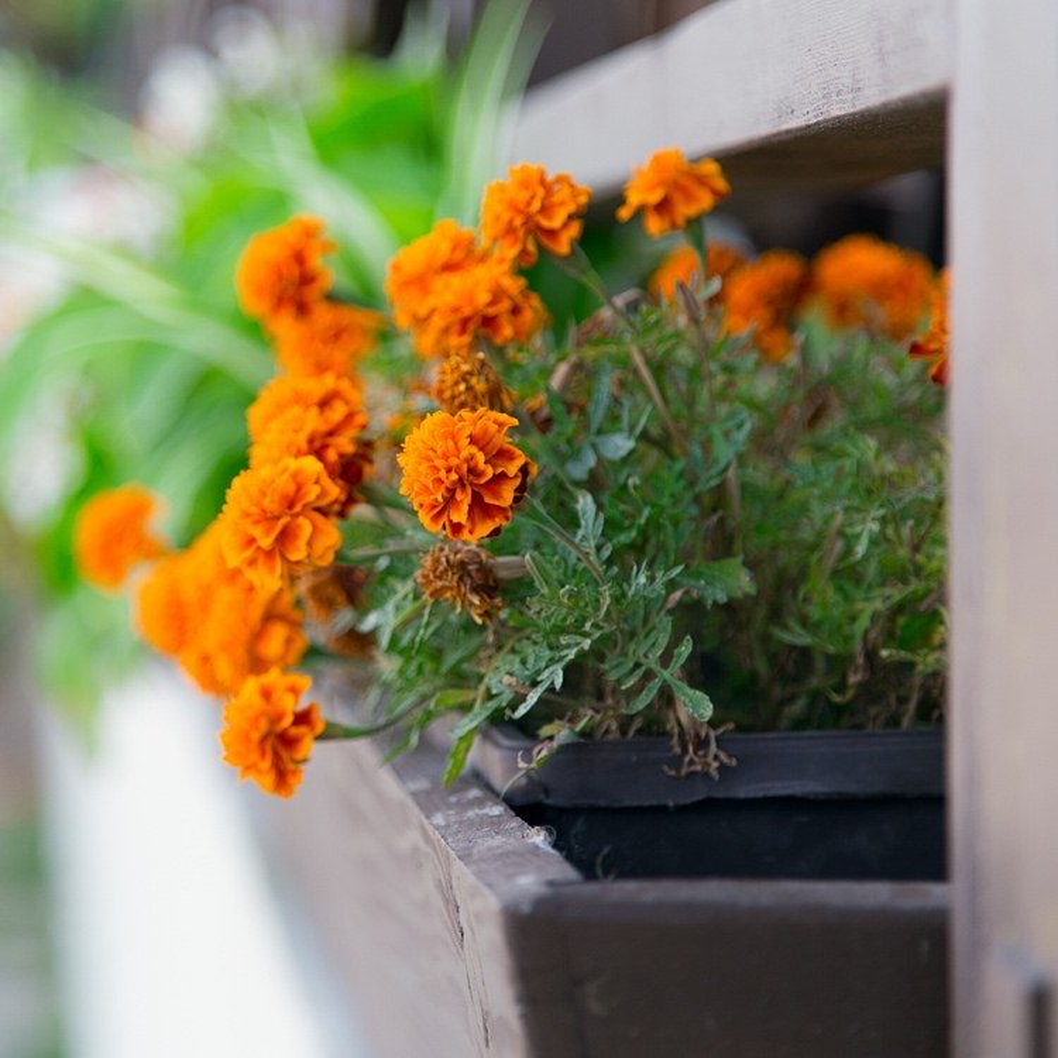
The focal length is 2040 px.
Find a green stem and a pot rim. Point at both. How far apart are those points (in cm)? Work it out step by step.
Green stem: pixel (636, 353), depth ≈ 69.7 cm
Pot rim: pixel (741, 779), depth ≈ 65.8 cm
Gap across the image ≈ 14.4 cm
Depth gap = 69.7 − 65.8 = 3.9 cm
Straight-line distance = √(gap across the image² + depth gap²) = √(14.4² + 3.9²) = 14.9 cm
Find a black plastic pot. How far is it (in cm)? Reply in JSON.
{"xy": [735, 807], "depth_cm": 66.1}
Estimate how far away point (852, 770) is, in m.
0.661
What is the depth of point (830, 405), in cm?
81.1
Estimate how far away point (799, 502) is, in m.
0.735
